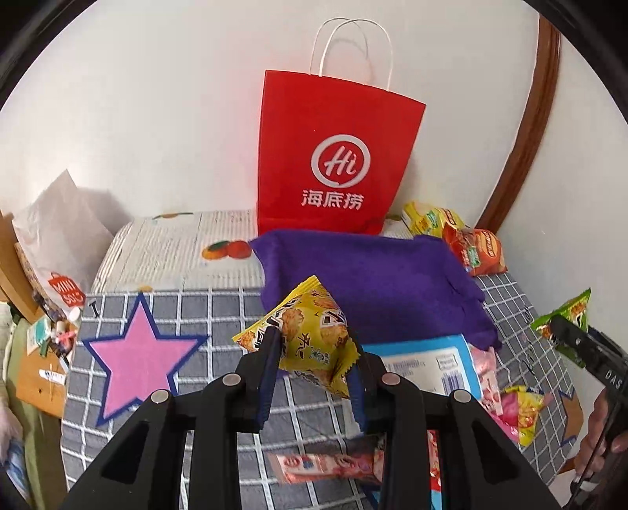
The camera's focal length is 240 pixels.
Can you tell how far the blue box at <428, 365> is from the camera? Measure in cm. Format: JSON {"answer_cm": 21.8}
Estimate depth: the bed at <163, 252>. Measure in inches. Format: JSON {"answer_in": 13.8}
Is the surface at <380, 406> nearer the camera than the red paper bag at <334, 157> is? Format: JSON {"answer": true}
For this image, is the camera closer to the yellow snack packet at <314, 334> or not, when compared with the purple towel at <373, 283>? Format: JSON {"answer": true}
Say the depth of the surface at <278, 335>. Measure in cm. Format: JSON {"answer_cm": 10.9}
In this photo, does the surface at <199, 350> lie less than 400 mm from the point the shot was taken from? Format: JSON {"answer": true}
